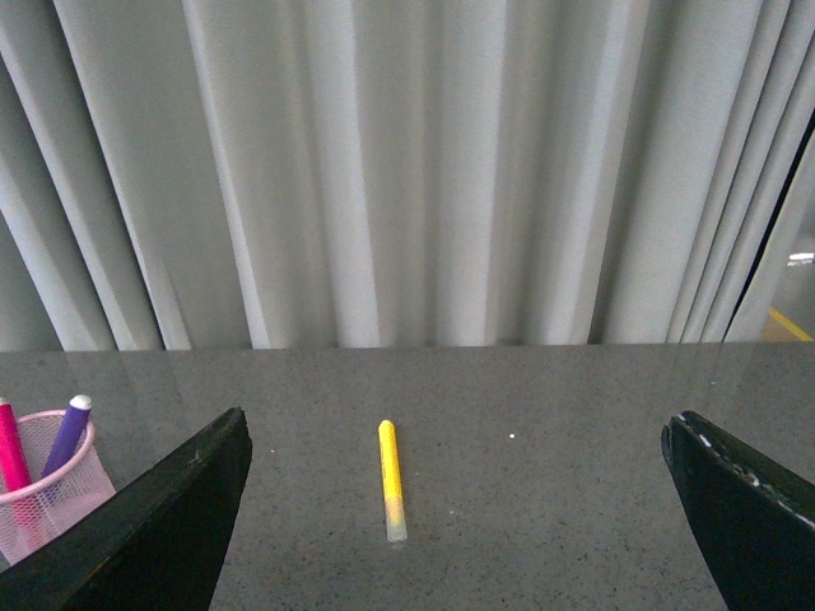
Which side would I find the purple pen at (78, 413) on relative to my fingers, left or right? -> Left.
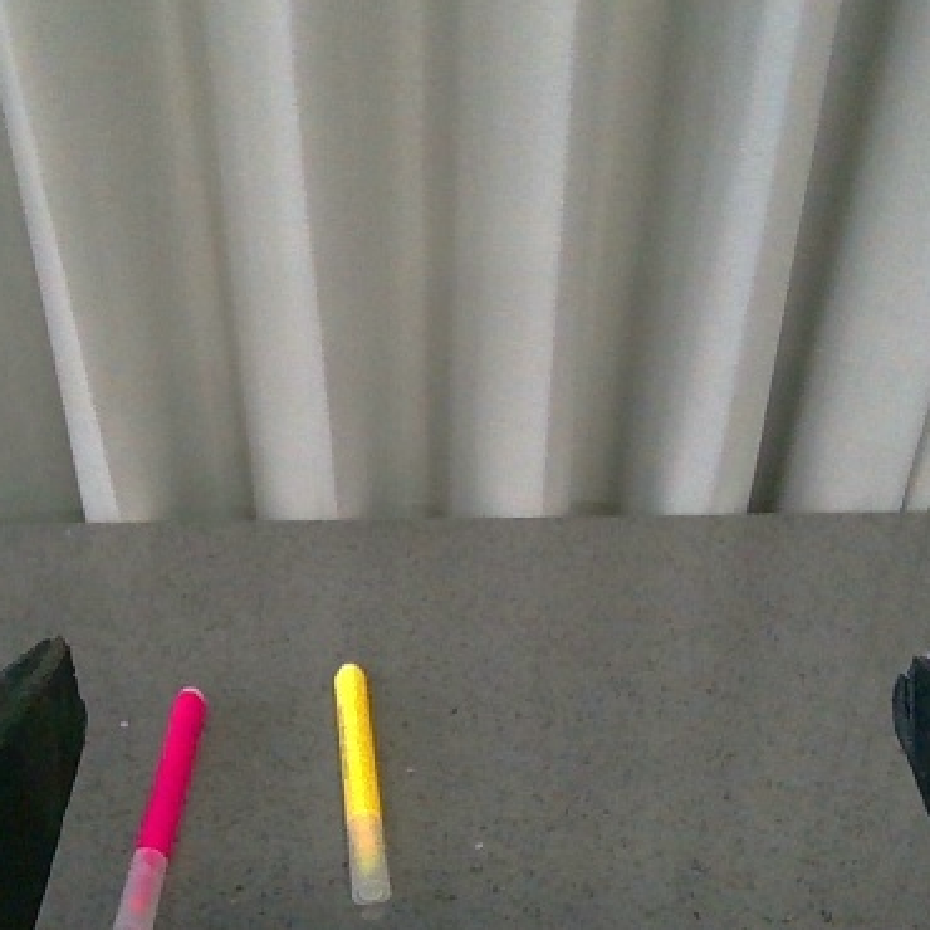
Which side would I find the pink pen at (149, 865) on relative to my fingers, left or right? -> Left.
